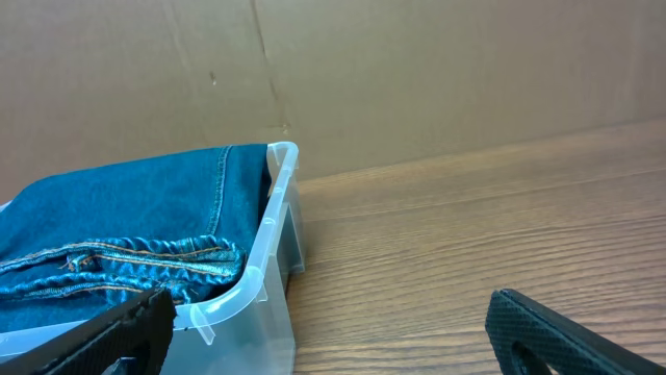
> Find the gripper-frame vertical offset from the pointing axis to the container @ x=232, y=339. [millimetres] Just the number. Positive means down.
105
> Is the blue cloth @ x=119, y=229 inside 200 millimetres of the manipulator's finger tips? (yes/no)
No
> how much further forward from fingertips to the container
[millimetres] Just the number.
81
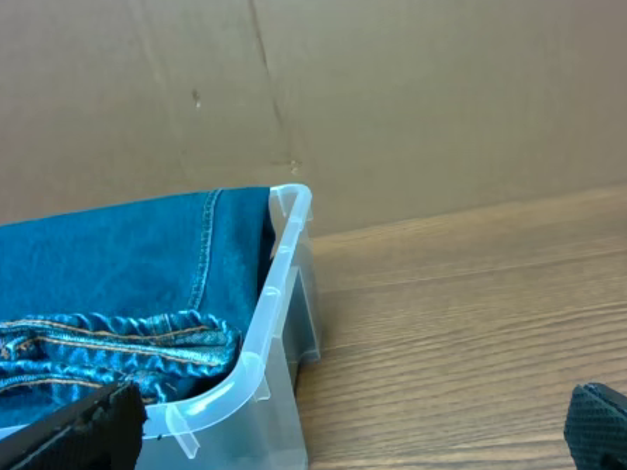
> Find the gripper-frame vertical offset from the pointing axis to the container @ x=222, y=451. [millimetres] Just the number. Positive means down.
105
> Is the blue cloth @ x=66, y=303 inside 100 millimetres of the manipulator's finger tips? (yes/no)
No
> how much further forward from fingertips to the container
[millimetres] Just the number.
81
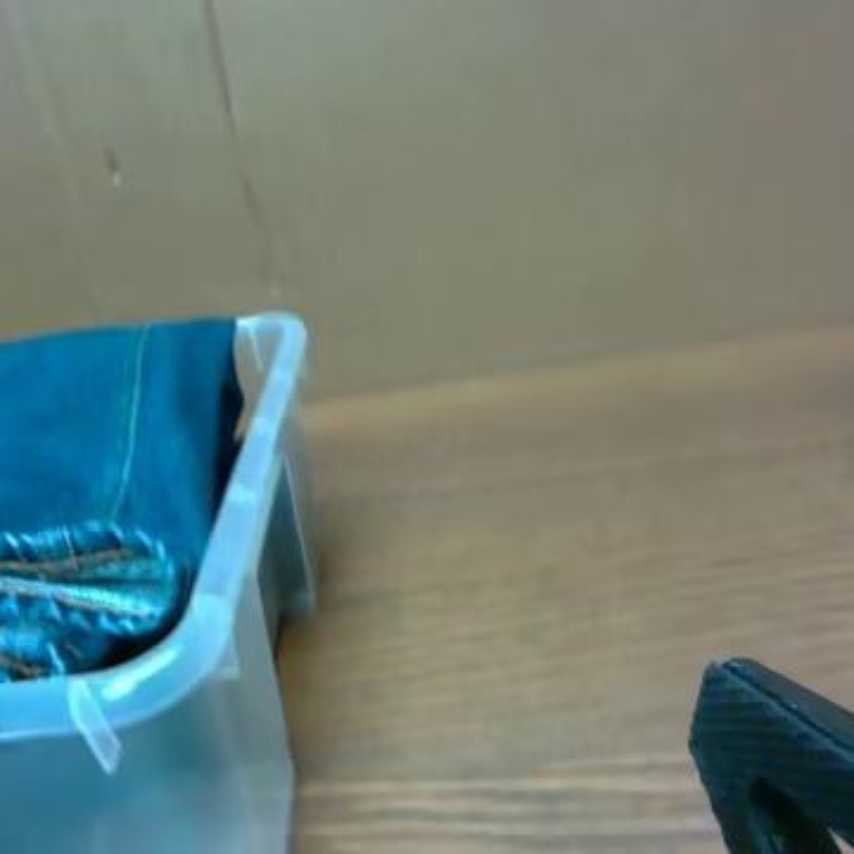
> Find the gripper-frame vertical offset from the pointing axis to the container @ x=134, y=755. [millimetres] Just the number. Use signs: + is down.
104
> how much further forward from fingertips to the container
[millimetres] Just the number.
85
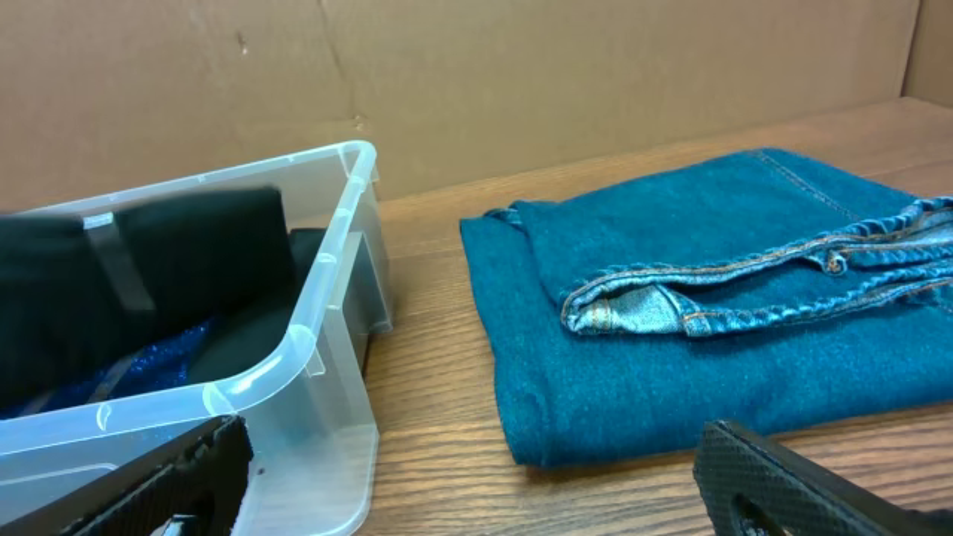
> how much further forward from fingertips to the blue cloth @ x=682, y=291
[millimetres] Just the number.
186
